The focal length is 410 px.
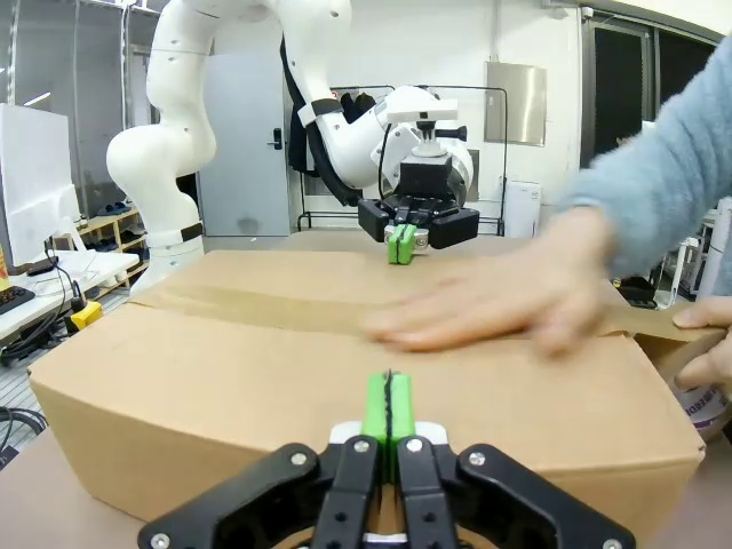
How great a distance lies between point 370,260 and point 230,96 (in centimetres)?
389.8

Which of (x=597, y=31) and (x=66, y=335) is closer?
(x=66, y=335)

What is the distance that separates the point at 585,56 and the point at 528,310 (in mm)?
4289

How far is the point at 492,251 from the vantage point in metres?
0.713

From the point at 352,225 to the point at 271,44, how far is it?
2.100 meters

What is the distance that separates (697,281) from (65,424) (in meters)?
3.504

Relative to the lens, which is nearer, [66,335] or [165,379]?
[165,379]

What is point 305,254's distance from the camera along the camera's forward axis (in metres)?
0.373

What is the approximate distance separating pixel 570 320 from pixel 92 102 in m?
3.579

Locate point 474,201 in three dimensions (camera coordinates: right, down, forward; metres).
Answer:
(1.070, -0.830, 3.909)

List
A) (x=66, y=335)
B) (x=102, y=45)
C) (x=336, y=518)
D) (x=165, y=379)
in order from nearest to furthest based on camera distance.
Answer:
(x=336, y=518) < (x=165, y=379) < (x=66, y=335) < (x=102, y=45)

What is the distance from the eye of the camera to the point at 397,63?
11.487ft

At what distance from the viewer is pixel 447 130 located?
1.404ft

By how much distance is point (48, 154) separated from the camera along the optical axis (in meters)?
0.908

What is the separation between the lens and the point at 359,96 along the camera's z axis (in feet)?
11.293

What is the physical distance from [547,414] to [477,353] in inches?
2.24

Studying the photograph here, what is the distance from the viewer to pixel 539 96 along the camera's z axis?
3441 millimetres

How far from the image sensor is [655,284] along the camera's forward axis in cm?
237.8

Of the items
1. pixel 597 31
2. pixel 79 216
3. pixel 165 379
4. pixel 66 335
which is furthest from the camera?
pixel 597 31

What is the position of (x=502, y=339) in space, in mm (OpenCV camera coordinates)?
(77, 30, 220)

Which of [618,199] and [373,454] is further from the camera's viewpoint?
[618,199]

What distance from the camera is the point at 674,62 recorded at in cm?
295.8

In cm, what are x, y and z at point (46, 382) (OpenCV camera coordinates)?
(-17.8, 5.4, 17.3)
